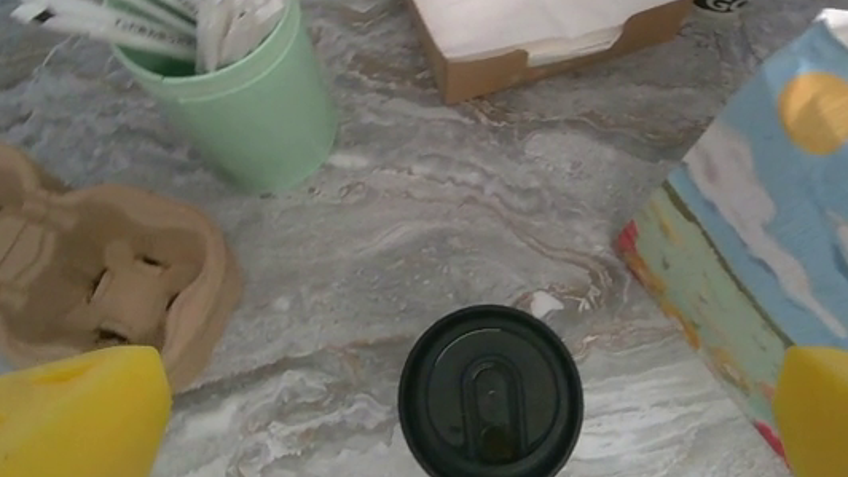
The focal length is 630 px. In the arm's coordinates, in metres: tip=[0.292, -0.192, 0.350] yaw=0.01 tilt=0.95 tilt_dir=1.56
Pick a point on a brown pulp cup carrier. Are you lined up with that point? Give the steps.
Brown pulp cup carrier: pixel (58, 272)
Going straight down, the gripper lands at: (459, 453)
Offset right in the picture: about -0.220 m
Offset up in the picture: about 0.090 m
Picture right, in the arm's axes = (cos(yaw), sin(yaw)) = (cos(0.01), sin(0.01)) = (1.000, 0.010)
Picture up, in the arm's axes = (-sin(yaw), cos(yaw)) = (-0.010, 1.000)
Move = offset right * picture right + offset up * picture up = -0.220 * (1.000, 0.010) + 0.090 * (-0.010, 1.000) = (-0.221, 0.088) m
Target = tip + move = (0.292, -0.192) + (-0.221, 0.088) = (0.071, -0.104) m
Distance to move = sqrt((-0.221)^2 + 0.088^2) = 0.238 m
Lined up (within 0.02 m)? 0.238 >= 0.02, so no
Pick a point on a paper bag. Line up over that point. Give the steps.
Paper bag: pixel (805, 225)
Going straight down, the gripper lands at: (459, 453)
Offset right in the picture: about 0.136 m
Offset up in the picture: about 0.077 m
Picture right, in the arm's axes = (cos(yaw), sin(yaw)) = (cos(0.01), sin(0.01)) = (1.000, 0.010)
Picture up, in the arm's axes = (-sin(yaw), cos(yaw)) = (-0.010, 1.000)
Move = offset right * picture right + offset up * picture up = 0.136 * (1.000, 0.010) + 0.077 * (-0.010, 1.000) = (0.135, 0.078) m
Target = tip + move = (0.292, -0.192) + (0.135, 0.078) = (0.427, -0.114) m
Distance to move = sqrt(0.135^2 + 0.078^2) = 0.156 m
Lined up before the move (within 0.02 m)? 0.156 >= 0.02, so no
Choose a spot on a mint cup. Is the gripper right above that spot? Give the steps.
Mint cup: pixel (259, 117)
Going straight down, the gripper lands at: (459, 453)
Offset right in the picture: about -0.121 m
Offset up in the picture: about 0.183 m
Picture right, in the arm's axes = (cos(yaw), sin(yaw)) = (cos(0.01), sin(0.01)) = (1.000, 0.010)
Picture up, in the arm's axes = (-sin(yaw), cos(yaw)) = (-0.010, 1.000)
Move = offset right * picture right + offset up * picture up = -0.121 * (1.000, 0.010) + 0.183 * (-0.010, 1.000) = (-0.123, 0.182) m
Target = tip + move = (0.292, -0.192) + (-0.123, 0.182) = (0.169, -0.010) m
Distance to move = sqrt((-0.123)^2 + 0.182^2) = 0.220 m
Lined up (within 0.02 m)? 0.220 >= 0.02, so no
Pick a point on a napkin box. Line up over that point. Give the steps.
Napkin box: pixel (464, 80)
Going straight down, the gripper lands at: (459, 453)
Offset right in the picture: about 0.005 m
Offset up in the picture: about 0.257 m
Picture right, in the arm's axes = (cos(yaw), sin(yaw)) = (cos(0.01), sin(0.01)) = (1.000, 0.010)
Picture up, in the arm's axes = (-sin(yaw), cos(yaw)) = (-0.010, 1.000)
Move = offset right * picture right + offset up * picture up = 0.005 * (1.000, 0.010) + 0.257 * (-0.010, 1.000) = (0.002, 0.257) m
Target = tip + move = (0.292, -0.192) + (0.002, 0.257) = (0.294, 0.065) m
Distance to move = sqrt(0.002^2 + 0.257^2) = 0.257 m
Lined up before the move (within 0.02 m)? 0.257 >= 0.02, so no
